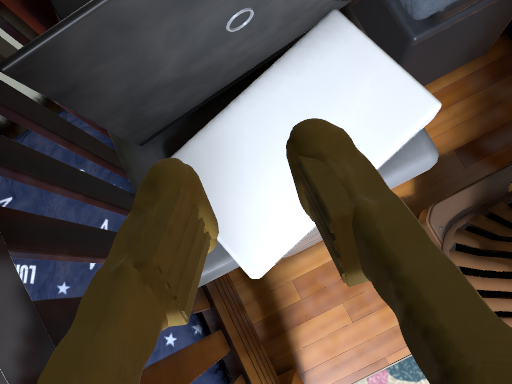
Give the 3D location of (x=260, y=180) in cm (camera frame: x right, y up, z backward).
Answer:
(0.4, 1.1, -46.0)

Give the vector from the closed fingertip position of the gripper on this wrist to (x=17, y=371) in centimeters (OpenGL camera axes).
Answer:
(-15.4, -11.9, -17.0)

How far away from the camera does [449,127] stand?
4.422 ft

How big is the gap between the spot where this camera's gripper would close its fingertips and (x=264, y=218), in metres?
0.318

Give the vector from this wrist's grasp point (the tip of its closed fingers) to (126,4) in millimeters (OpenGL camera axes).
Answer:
(-76, 110, -144)

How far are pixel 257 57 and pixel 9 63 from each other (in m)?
0.266

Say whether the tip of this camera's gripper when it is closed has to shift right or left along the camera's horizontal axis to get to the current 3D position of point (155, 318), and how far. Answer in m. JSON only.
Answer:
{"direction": "left", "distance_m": 0.021}

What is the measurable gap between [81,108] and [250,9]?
0.154 meters

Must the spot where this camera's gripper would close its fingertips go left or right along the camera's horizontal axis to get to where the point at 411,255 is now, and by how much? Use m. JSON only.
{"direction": "right", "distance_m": 0.029}

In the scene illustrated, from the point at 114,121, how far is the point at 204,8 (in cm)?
13.8

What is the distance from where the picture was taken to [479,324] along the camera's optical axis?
0.222 feet

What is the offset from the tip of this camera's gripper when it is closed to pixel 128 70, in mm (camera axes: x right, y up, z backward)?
(-94, 89, -215)

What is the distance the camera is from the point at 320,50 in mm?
475

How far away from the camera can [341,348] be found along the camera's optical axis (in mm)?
1281

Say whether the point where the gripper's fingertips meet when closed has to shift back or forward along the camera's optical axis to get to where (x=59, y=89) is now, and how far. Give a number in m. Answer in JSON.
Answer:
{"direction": "forward", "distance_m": 0.183}

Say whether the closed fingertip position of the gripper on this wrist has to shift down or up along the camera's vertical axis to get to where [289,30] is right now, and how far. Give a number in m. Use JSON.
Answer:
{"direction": "up", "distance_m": 0.159}

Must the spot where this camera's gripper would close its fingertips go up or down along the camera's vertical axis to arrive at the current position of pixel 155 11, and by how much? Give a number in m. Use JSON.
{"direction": "up", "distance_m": 0.115}

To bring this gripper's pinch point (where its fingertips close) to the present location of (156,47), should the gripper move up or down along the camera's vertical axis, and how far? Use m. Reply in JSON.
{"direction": "up", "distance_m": 0.104}

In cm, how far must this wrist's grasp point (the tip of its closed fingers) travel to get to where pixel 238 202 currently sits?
32.4

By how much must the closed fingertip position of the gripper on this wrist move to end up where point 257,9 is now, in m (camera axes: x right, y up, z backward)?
(0.003, 0.148, -0.251)
